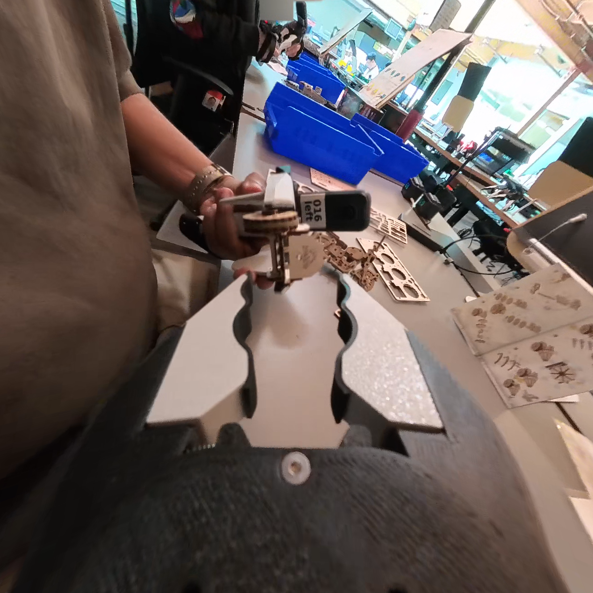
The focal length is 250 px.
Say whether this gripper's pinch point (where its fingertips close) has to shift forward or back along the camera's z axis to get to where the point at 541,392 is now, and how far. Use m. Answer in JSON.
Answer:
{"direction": "forward", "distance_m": 0.198}

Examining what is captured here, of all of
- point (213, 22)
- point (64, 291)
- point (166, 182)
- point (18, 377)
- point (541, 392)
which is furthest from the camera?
point (213, 22)

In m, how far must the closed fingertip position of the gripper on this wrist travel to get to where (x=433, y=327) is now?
0.361

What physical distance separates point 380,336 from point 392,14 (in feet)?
22.498

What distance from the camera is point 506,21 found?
462.9cm

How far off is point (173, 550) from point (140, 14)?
55.09 inches

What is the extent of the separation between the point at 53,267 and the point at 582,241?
0.661 metres

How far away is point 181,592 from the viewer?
0.036 meters

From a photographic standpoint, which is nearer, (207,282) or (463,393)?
(463,393)

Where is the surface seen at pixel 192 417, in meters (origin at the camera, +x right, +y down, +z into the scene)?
(-0.026, 0.030, 0.063)

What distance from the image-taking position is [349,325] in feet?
0.329

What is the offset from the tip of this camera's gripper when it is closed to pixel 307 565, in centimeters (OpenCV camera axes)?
(0.2, 5.6, -11.4)

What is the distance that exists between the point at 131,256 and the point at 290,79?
5.291 feet

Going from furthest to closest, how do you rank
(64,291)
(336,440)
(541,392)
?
1. (541,392)
2. (336,440)
3. (64,291)

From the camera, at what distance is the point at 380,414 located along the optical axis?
6.4cm

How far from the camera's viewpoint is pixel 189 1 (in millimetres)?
758

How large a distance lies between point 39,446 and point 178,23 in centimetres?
116.4

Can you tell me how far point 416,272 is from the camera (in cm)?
53.0

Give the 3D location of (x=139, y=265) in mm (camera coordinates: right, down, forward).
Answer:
(-143, -28, 227)

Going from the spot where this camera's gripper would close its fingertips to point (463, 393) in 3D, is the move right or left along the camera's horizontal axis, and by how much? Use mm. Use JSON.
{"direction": "right", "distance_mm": 46}

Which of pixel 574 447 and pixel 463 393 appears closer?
pixel 463 393

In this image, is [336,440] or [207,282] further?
[207,282]

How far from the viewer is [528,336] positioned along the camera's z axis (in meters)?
0.384

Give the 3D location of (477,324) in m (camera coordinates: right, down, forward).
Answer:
(0.311, 0.048, 0.428)

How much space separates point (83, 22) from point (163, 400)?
0.262 meters

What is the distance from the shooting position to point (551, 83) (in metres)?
4.972

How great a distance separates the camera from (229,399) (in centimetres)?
6.7
